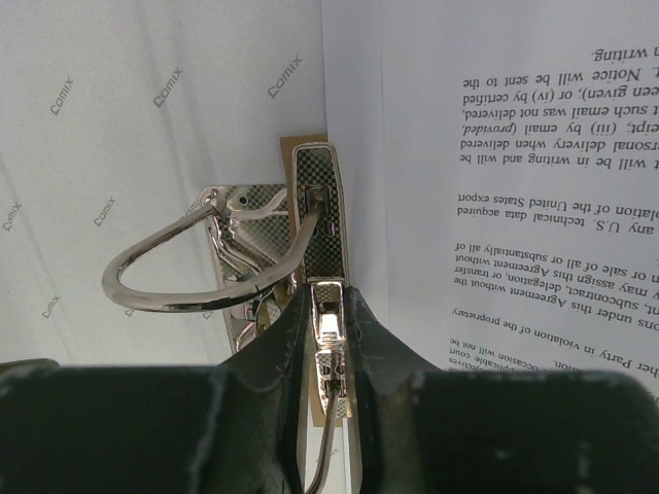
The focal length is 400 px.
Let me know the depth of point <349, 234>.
14.8 cm

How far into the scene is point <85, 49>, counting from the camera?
13.5 cm

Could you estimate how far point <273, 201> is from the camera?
14.7 cm

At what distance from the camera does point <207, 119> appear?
13.9 cm

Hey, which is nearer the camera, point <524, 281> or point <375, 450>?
point <375, 450>

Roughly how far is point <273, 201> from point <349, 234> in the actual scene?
3.1 cm

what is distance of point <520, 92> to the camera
12.2 cm

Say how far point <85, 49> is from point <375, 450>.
15.5 cm

